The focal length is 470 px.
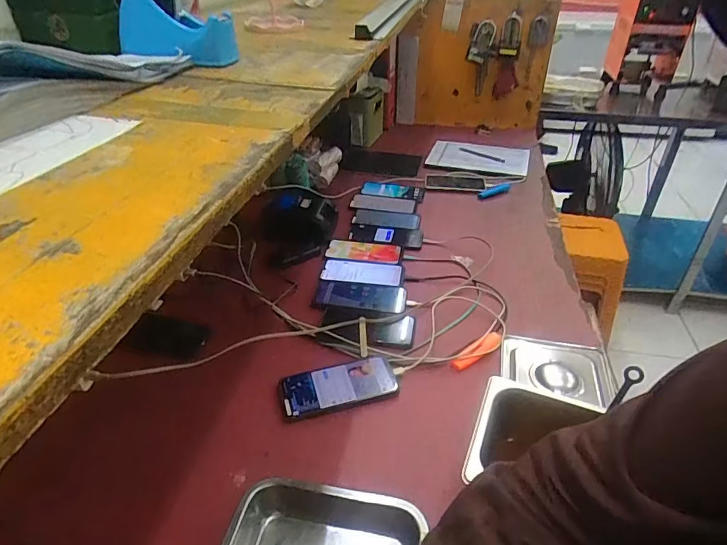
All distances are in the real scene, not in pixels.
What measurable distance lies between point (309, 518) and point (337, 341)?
300mm

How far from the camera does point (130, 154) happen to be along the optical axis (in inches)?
13.49

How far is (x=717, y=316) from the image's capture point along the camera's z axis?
2.040 m

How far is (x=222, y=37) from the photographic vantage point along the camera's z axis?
584 mm

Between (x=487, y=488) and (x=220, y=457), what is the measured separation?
402 mm

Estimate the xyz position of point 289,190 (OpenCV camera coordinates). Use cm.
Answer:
(-16.6, -18.4, 105.0)

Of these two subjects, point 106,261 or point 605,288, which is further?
point 605,288

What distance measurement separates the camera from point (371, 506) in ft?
1.719

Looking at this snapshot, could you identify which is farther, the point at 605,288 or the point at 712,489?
the point at 605,288

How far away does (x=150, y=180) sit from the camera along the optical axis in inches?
12.21

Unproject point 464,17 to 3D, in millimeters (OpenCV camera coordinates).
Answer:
(286, -719, 1323)

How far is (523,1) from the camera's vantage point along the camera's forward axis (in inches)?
57.31

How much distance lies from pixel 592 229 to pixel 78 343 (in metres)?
1.836

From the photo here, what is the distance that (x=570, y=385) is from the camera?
0.702 m

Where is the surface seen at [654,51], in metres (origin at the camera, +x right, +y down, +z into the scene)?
(1.112, -0.843, 1.791)

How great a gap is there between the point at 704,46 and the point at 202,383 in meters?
2.318

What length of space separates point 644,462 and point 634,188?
250.1 centimetres

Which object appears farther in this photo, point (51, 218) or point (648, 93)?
point (648, 93)

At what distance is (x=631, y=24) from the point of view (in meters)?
1.680

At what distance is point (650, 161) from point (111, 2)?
2.482m

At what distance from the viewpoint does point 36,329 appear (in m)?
0.190

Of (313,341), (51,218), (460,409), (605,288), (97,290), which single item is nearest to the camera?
(97,290)

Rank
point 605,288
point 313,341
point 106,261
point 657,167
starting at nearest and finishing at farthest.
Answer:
point 106,261
point 313,341
point 605,288
point 657,167
